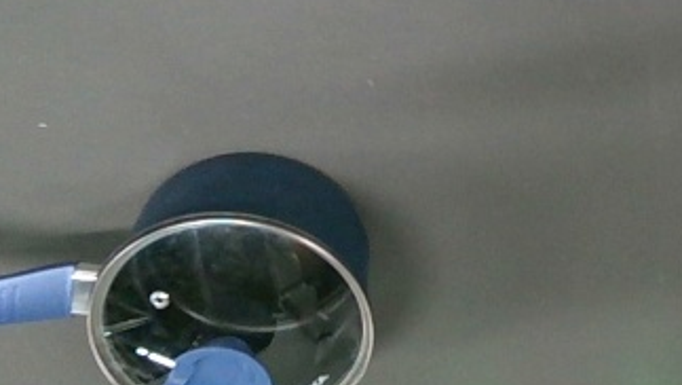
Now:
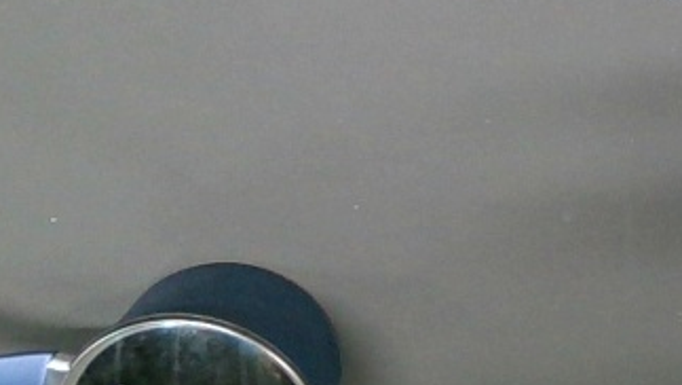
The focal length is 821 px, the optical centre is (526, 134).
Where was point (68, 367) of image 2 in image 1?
[96, 277]
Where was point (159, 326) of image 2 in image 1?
[187, 228]
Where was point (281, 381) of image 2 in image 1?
[318, 267]
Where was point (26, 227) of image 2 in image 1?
[14, 136]
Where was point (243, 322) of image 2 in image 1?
[272, 213]
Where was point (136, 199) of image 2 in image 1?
[132, 96]
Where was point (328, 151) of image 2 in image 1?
[336, 26]
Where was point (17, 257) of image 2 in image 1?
[10, 167]
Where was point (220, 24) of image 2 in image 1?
out of view
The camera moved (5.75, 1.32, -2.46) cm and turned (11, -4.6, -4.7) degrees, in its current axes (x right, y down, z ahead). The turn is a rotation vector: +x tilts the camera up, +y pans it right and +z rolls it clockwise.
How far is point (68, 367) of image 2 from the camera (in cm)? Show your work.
Match in image 1: (96, 277)
Lens distortion: small
With the camera's turn undone = (96, 277) rotated by (-11, 4.6, 4.7) degrees = (142, 403)
Shift in x = 142 - 68 = 74 px
Pixels from centre = 142 - 526 = -384 px
Depth = (focal length * move right - pixels from centre * move ahead) / shift = (821 * 5.75 - (-384) * (-2.46)) / 74 = (4720.75 - 944.64) / 74 = 3776.11 / 74 = 51.0 cm
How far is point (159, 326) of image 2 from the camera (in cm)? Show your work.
Match in image 1: (187, 228)
Lens distortion: small
With the camera's turn undone = (187, 228) rotated by (-11, 4.6, 4.7) degrees = (238, 362)
Shift in x = 238 - 159 = 79 px
Pixels from centre = 238 - 526 = -288 px
Depth = (focal length * move right - pixels from centre * move ahead) / shift = (821 * 5.75 - (-288) * (-2.46)) / 79 = (4720.75 - 708.48) / 79 = 4012.27 / 79 = 50.8 cm
